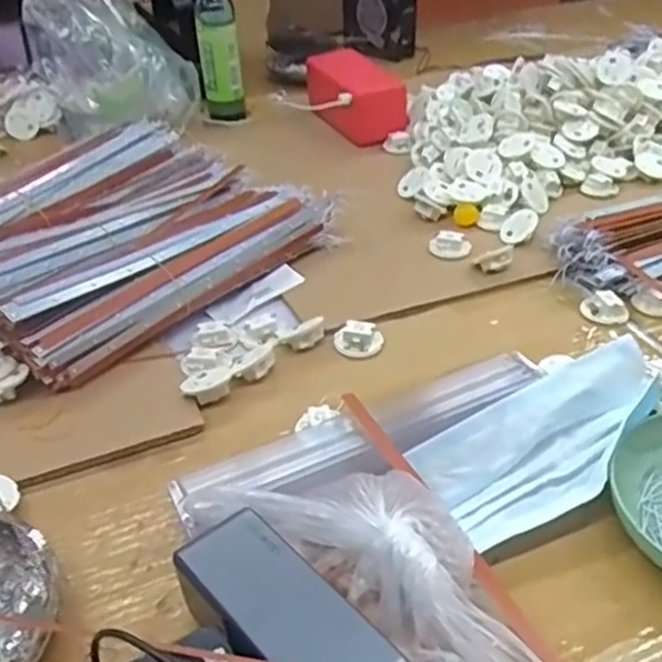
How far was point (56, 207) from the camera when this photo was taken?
26.79 inches

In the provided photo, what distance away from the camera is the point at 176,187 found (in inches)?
28.71

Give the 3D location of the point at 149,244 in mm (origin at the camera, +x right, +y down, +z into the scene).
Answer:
(-149, -69, 608)

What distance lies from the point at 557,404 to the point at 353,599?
0.585 feet

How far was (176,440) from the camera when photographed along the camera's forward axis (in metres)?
0.495

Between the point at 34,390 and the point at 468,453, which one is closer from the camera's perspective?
the point at 468,453

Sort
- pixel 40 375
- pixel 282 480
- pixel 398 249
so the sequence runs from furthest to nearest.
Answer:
pixel 398 249, pixel 40 375, pixel 282 480

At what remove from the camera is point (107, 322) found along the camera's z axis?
556mm

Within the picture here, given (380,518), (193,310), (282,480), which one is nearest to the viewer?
(380,518)

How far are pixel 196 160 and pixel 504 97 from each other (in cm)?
34.6

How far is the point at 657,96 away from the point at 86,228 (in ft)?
2.104

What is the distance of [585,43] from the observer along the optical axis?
1.215 meters

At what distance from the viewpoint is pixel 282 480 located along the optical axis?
0.427m

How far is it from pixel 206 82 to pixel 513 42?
0.549 m

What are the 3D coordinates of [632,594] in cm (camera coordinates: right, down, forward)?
(16.8, 14.7, 38.5)

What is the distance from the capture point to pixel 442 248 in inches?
26.83

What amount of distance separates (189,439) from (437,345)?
0.680 feet

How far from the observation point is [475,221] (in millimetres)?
718

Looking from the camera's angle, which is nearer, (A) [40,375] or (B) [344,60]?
(A) [40,375]

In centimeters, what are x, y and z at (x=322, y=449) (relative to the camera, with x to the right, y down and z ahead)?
(-0.5, 7.6, 45.4)

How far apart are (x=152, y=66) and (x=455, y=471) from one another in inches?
25.40

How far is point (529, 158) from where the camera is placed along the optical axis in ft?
2.500

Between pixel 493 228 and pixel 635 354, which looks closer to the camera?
pixel 635 354
